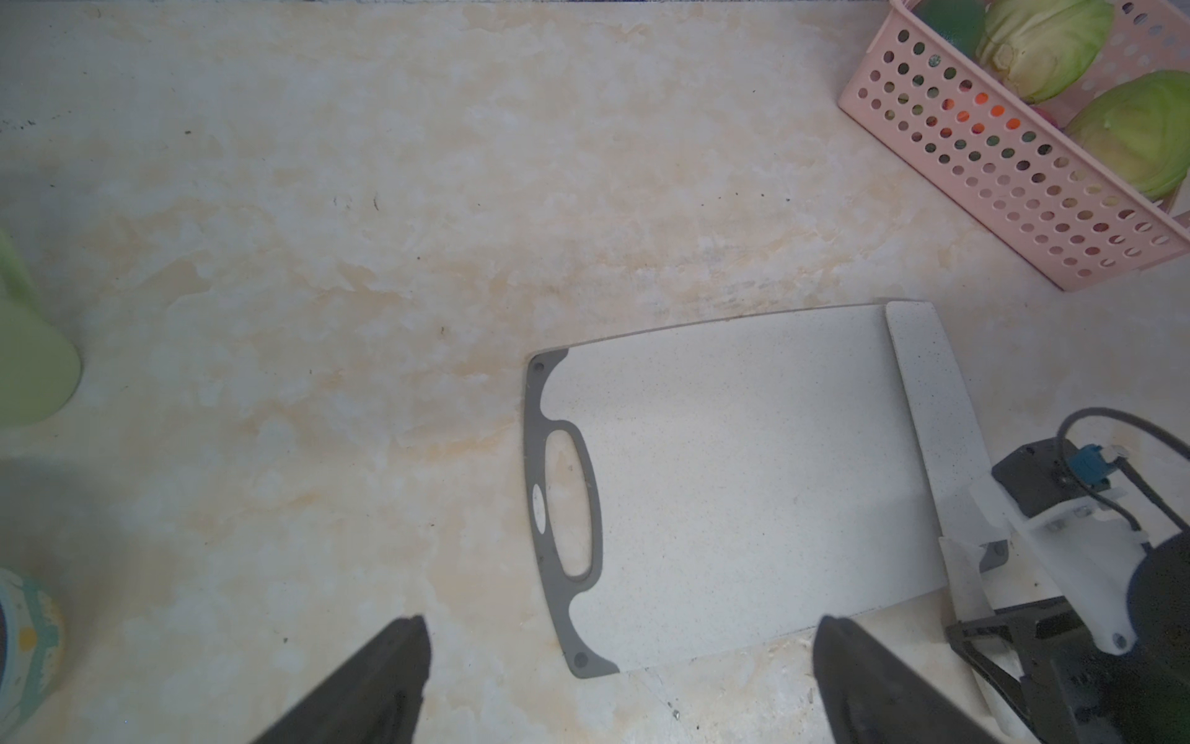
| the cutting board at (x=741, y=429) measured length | 29 centimetres |
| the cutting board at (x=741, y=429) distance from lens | 29 centimetres |
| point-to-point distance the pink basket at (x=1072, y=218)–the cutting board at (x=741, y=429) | 31 centimetres |
